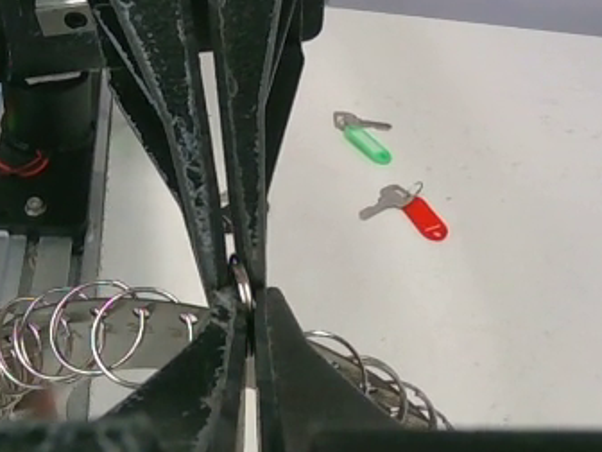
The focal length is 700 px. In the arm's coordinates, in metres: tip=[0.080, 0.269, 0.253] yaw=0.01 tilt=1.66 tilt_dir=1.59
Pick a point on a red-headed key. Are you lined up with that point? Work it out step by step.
Red-headed key: pixel (420, 219)
Spot straight below the gripper: (252, 302)
Gap right in the image: about 0.165 m
Gap up in the image: about 0.284 m
Image right, in the arm's axes = (cos(yaw), sin(yaw)) = (cos(0.01), sin(0.01)) = (1.000, 0.010)
Image up, in the arm's axes = (-sin(yaw), cos(yaw)) = (-0.010, 1.000)
Move = gap right * image right + gap up * image up = 0.165 * (1.000, 0.010) + 0.284 * (-0.010, 1.000) = (0.162, 0.286) m
New position = tip + move = (0.080, 0.269) + (0.162, 0.286) = (0.242, 0.555) m
Distance to move = sqrt(0.162^2 + 0.286^2) = 0.329 m
Lined up (within 0.02 m)? 0.329 >= 0.02, so no
